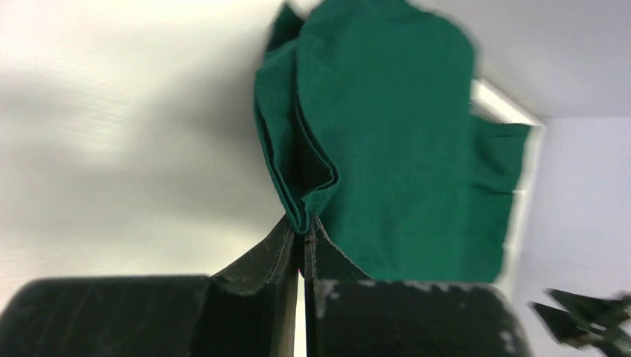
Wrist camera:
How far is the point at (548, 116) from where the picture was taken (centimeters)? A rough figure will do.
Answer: 88 cm
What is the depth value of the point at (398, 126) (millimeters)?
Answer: 334 mm
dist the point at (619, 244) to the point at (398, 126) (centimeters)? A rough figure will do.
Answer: 79 cm
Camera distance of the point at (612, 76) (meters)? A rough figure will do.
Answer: 0.56 m
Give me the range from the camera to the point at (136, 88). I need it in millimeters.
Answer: 223 mm
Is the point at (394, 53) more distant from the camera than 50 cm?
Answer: no
